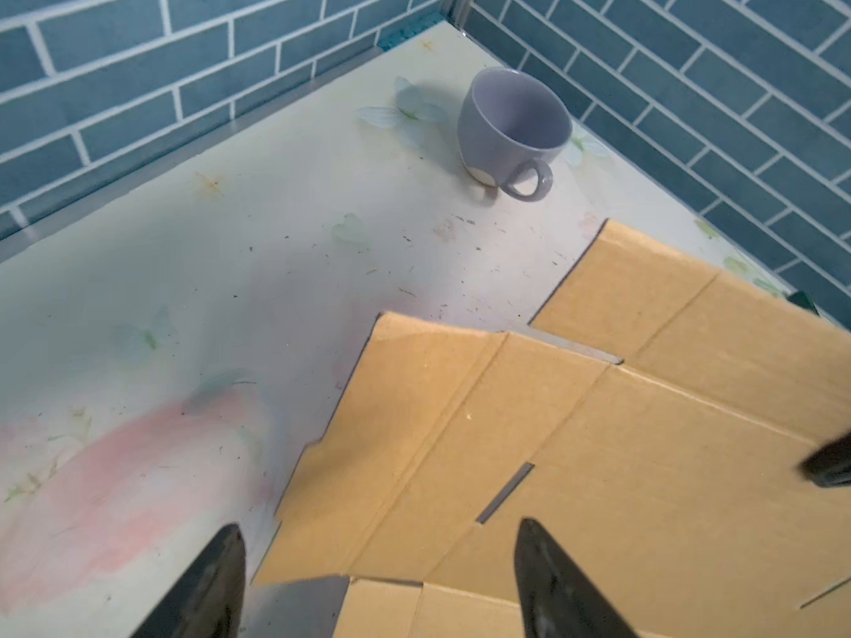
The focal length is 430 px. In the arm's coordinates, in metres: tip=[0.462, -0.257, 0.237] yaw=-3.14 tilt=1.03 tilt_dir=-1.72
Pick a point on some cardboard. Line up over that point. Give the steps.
Cardboard: at (665, 446)
Going straight down, the gripper lands at: (285, 563)
Error right in the picture ≈ 0.121 m
Error up in the picture ≈ 0.031 m
Picture right, in the arm's axes = (cos(yaw), sin(yaw)) = (cos(-3.14), sin(-3.14)) = (-1.000, -0.002)
Picture up, in the arm's axes = (-sin(yaw), cos(yaw)) = (0.002, -1.000)
Move = error right × picture right + error up × picture up = 0.121 × (-1.000, -0.002) + 0.031 × (0.002, -1.000) = (-0.121, -0.031) m
Target = tip + move = (0.462, -0.257) + (-0.121, -0.031) = (0.341, -0.288) m
Length of the move = √((-0.121)² + (-0.031)²) = 0.125 m
Lined up before moving (within 0.02 m)? 0.125 ≥ 0.02, so no
